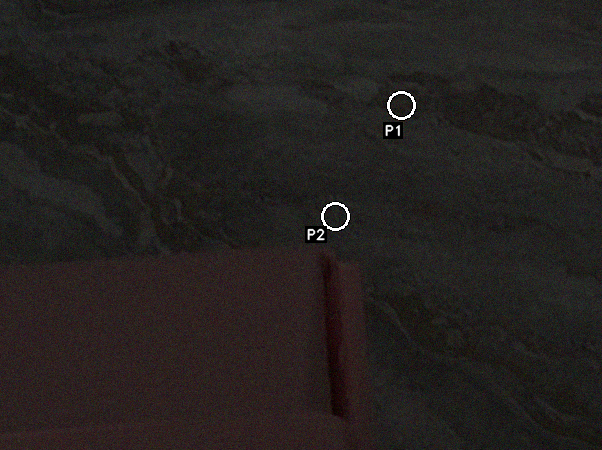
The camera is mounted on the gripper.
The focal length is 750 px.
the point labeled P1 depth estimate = 0.27 m.
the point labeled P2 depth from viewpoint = 0.24 m.
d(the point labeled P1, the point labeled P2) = 0.06 m.
